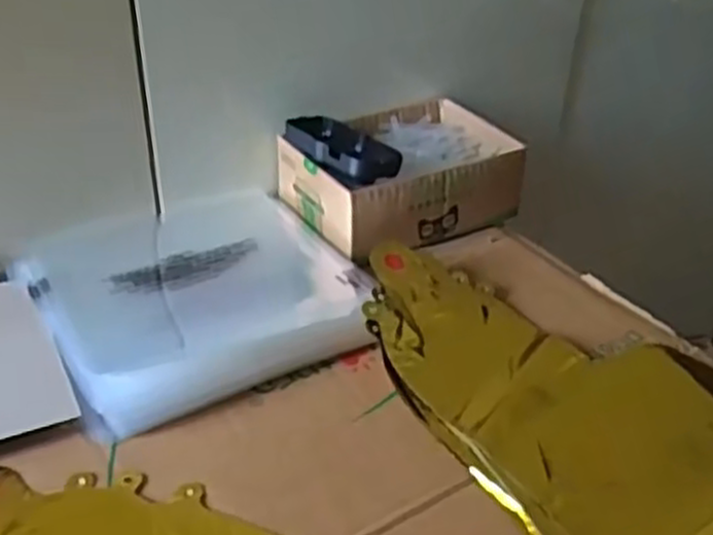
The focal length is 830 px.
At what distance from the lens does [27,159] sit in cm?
71.8

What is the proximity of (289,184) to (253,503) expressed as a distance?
329 millimetres

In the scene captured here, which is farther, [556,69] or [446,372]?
[556,69]

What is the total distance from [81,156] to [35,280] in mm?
148

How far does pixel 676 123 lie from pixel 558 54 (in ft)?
2.043

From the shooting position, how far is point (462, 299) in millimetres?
631

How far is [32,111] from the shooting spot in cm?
72.6

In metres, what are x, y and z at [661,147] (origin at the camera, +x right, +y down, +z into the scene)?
(0.536, -0.211, 1.440)

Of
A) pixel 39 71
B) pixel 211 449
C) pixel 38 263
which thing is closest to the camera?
pixel 211 449

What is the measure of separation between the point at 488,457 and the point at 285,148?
1.128 ft

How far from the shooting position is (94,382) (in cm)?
52.7

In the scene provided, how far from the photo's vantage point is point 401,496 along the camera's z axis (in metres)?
0.492

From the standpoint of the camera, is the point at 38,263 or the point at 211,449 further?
the point at 38,263

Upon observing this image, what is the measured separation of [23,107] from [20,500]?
37.4cm

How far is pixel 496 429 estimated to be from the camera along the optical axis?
0.536m

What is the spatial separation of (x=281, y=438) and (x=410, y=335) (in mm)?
122

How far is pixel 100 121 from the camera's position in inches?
29.40

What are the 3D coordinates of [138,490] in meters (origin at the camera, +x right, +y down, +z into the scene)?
(-0.129, 0.132, 0.495)

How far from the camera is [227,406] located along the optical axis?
55.4 centimetres

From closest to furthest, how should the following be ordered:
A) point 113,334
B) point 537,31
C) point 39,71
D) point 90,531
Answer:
point 90,531, point 113,334, point 39,71, point 537,31

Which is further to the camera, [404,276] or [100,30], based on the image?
[100,30]

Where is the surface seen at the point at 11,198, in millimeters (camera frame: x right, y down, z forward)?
(-287, -58, 701)

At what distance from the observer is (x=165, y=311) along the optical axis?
2.059 ft
